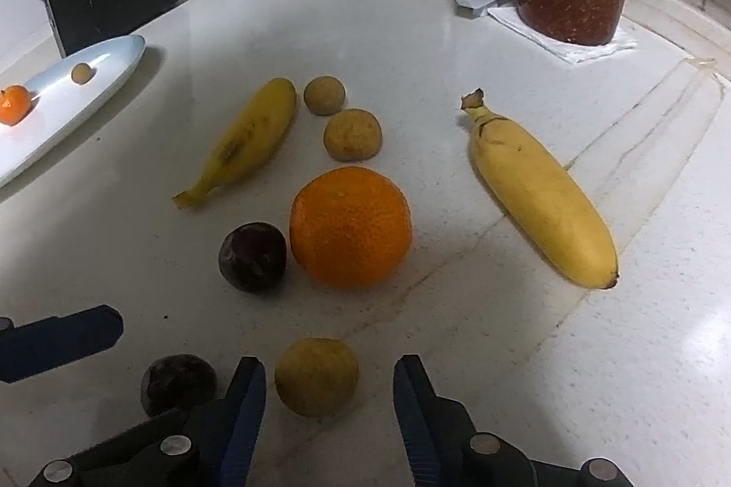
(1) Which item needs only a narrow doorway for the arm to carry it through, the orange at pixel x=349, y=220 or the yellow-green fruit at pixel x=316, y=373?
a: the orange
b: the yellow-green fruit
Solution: b: the yellow-green fruit
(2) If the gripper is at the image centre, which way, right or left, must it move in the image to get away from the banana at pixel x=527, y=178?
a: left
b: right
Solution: a: left
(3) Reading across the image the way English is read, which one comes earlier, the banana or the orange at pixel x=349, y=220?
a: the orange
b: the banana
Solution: a: the orange
